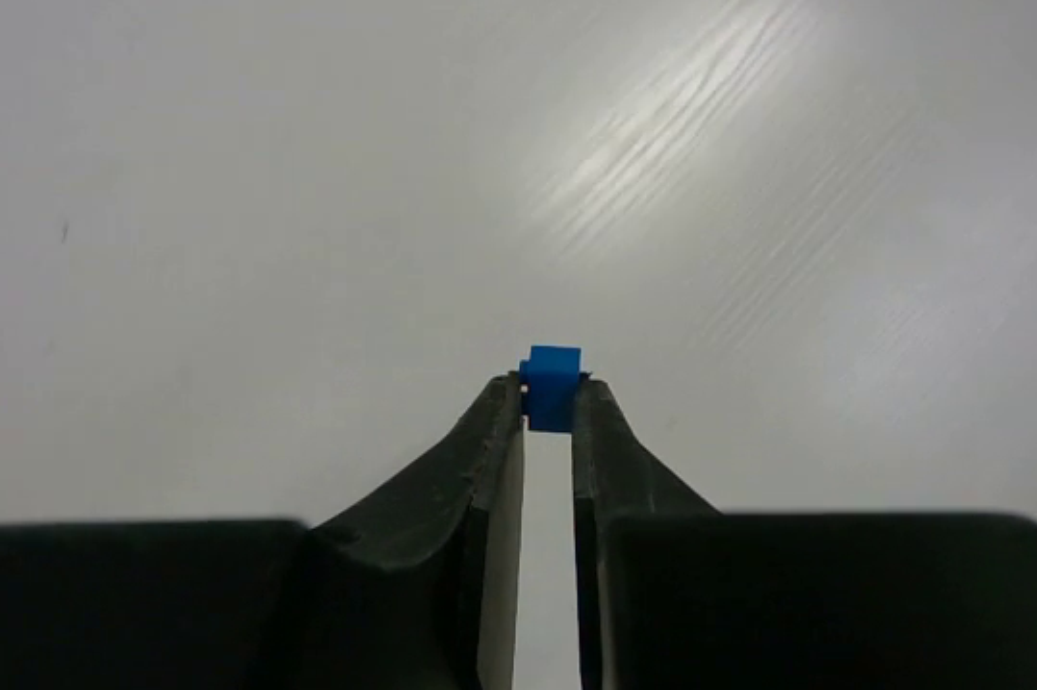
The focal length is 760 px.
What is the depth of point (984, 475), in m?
0.322
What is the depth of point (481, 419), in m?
0.120
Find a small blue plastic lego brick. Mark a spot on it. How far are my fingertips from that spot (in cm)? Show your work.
Where the fingertips would meet: at (550, 400), depth ≈ 14.9 cm
Small blue plastic lego brick: at (549, 373), depth ≈ 14.0 cm
Ahead = object depth − fingertip depth = 14.0 − 14.9 = -0.9 cm
Right of the fingertips ≈ 0.0 cm
Down from the fingertips ≈ -0.6 cm
Distance = √(ahead² + right² + down²) = √((-0.9)² + 0.0² + (-0.6)²) = 1.1 cm
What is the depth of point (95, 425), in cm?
28.1
